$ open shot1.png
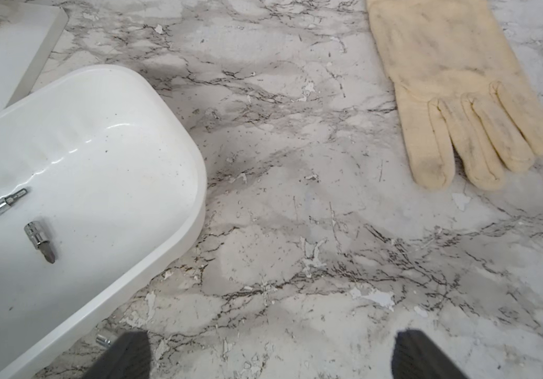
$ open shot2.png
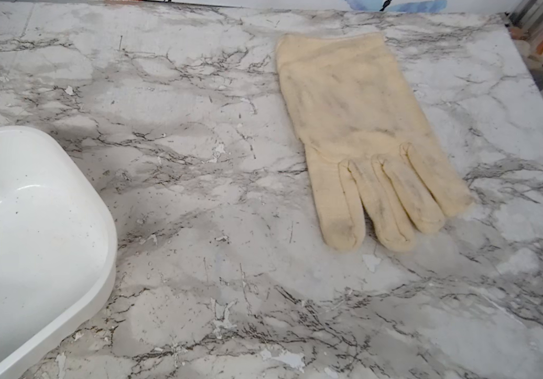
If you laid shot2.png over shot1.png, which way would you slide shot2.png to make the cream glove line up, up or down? Up.
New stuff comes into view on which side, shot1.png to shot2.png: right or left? Right.
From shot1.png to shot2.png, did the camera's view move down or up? Up.
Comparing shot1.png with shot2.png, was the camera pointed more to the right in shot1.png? No.
